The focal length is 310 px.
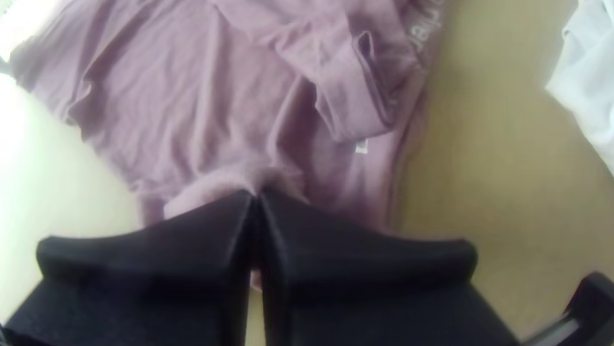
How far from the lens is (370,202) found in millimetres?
180

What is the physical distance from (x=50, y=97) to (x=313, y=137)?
306mm

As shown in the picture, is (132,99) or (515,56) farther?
(132,99)

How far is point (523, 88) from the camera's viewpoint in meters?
0.180

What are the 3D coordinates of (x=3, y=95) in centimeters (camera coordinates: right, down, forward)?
(-46.0, -9.3, 29.8)

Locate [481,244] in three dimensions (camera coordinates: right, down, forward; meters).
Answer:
(0.105, 0.047, 0.165)

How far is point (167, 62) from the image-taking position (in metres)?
0.237

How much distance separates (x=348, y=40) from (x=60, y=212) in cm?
27.8

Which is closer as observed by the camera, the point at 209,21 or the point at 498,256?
the point at 498,256

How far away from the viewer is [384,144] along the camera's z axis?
0.178 m

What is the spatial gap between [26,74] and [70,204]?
0.251 m

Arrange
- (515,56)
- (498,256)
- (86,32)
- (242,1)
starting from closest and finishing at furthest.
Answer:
(498,256), (515,56), (242,1), (86,32)

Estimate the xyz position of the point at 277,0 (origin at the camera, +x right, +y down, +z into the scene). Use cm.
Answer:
(-2.1, -13.9, 22.7)

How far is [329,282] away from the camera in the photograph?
1.68 inches

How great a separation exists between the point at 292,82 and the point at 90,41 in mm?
256

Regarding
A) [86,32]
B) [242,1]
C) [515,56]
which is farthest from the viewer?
[86,32]

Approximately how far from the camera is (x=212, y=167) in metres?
0.205

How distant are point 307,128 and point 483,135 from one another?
0.384 ft

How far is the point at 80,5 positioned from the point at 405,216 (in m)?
0.462

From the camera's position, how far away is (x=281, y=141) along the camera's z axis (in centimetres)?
19.9

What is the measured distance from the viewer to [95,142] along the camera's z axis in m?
0.230

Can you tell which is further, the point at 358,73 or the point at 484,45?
the point at 484,45

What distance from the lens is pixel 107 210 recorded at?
0.697ft
